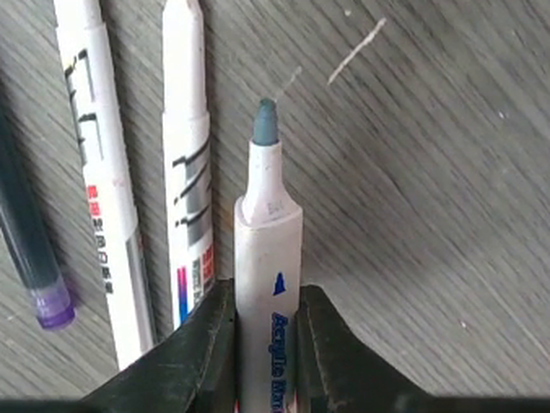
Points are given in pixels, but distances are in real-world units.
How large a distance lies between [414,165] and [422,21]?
0.103 feet

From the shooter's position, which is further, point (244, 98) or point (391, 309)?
point (391, 309)

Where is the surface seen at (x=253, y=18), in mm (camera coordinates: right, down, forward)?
(-4, -38, 131)

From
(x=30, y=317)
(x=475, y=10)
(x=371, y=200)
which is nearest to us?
(x=475, y=10)

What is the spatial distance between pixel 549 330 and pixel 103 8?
13.1 cm

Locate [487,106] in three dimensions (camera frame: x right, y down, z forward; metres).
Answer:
(0.045, -0.021, 0.135)

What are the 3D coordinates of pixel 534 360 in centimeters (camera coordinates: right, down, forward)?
(6.8, 4.0, 16.6)

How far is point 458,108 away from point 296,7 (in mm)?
40

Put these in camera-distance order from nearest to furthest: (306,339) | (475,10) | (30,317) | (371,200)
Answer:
(306,339) → (475,10) → (371,200) → (30,317)

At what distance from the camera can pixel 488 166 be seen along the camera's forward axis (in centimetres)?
14.2

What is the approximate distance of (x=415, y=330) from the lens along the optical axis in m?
0.165

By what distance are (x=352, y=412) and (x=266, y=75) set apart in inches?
3.21

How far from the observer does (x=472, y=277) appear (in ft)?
0.510

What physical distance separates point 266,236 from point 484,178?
0.189ft

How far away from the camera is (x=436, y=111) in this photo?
137 millimetres

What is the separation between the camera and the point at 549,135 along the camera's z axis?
137 mm

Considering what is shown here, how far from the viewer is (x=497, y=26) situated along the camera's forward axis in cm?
12.8

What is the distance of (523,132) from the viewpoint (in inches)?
5.41

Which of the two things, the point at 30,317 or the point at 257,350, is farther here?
the point at 30,317

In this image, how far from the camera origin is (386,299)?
0.161m

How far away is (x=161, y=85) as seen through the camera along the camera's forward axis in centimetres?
13.9

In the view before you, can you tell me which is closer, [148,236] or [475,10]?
[475,10]

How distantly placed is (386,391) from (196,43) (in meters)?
0.078
